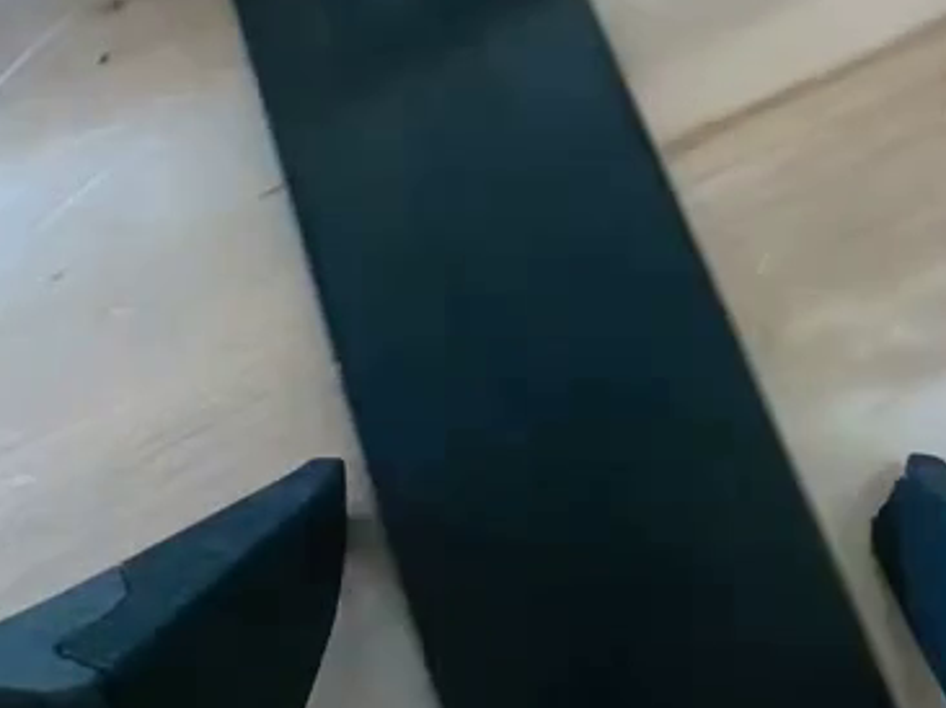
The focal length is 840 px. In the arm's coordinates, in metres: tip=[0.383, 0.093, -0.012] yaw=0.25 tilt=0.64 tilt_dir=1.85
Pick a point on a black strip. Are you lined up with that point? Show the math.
Black strip: pixel (650, 665)
Spot straight below the gripper: (610, 498)
Error right in the image ≈ 0.004 m
Error up in the image ≈ -0.021 m
Image right, in the arm's axes = (cos(yaw), sin(yaw)) = (cos(0.25), sin(0.25)) = (0.969, 0.247)
Image up, in the arm's axes = (-sin(yaw), cos(yaw)) = (-0.247, 0.969)
Move = error right × image right + error up × image up = 0.004 × (0.969, 0.247) + (-0.021) × (-0.247, 0.969) = (0.009, -0.019) m
New position = tip + move = (0.383, 0.093) + (0.009, -0.019) = (0.392, 0.074) m
Distance to move = √(0.009² + (-0.019)²) = 0.021 m
Lined up (within 0.02 m)? 0.021 ≥ 0.02, so no
